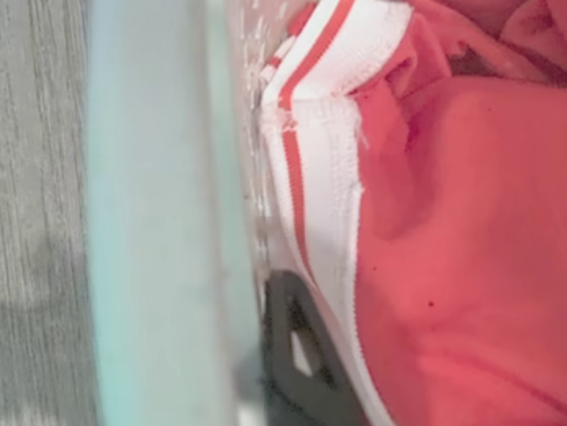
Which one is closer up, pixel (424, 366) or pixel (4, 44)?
pixel (424, 366)
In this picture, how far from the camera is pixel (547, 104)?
6.0 in
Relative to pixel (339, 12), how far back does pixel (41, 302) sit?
4.9 in
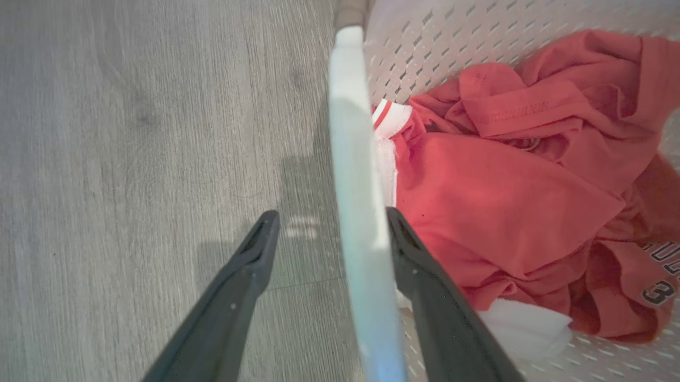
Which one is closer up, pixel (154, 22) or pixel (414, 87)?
pixel (414, 87)
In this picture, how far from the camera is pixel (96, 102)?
8.8 in
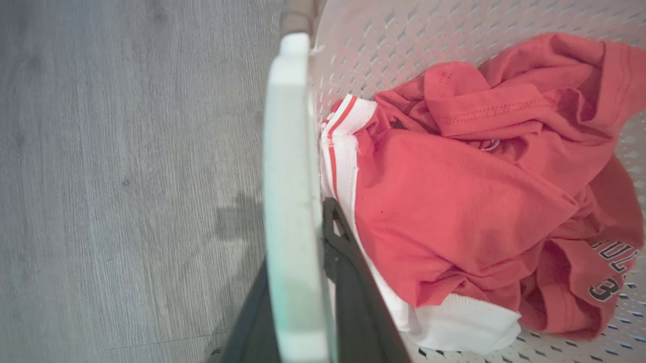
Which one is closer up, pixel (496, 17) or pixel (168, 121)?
pixel (496, 17)
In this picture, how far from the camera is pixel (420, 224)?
5.8 in
